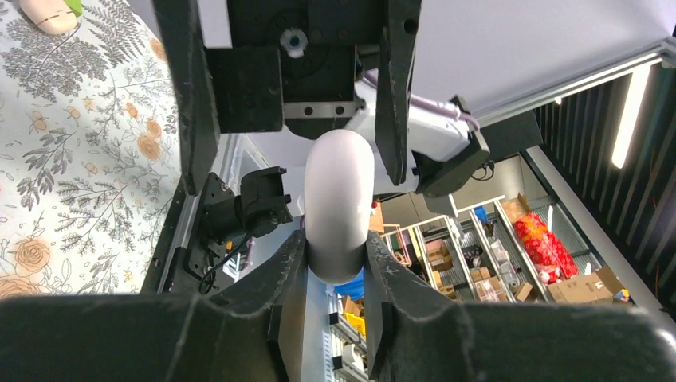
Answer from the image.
<question>Please determine how far apart the charging case @ (338, 207) and the red packets @ (544, 246) are. No need to be exact.</question>
<answer>4.2 meters</answer>
<question>Please determine how far apart the point at (602, 110) and the point at (550, 76) are. No need to be exact.</question>
<answer>3.3 meters</answer>
<question>Please determine how far apart the point at (633, 276) and the point at (318, 336) are. No need to be exact.</question>
<answer>4.1 meters</answer>
<question>Please determine how far apart the point at (112, 224) and the point at (506, 217) are. No need to be exact.</question>
<answer>4.2 meters</answer>
